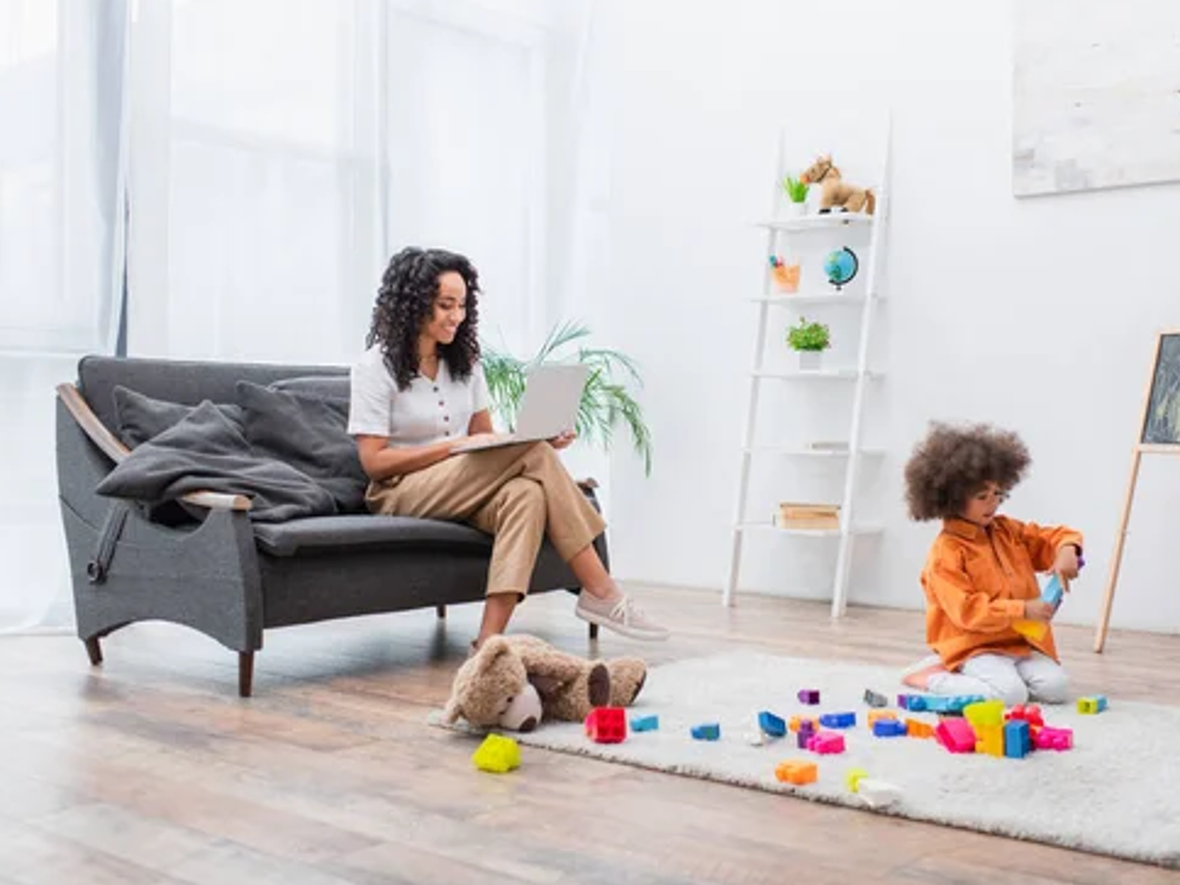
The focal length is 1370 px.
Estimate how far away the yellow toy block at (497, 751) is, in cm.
236.1
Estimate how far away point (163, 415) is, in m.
3.404
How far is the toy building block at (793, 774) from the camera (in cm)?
222.5
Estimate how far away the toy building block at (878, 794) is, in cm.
208.3
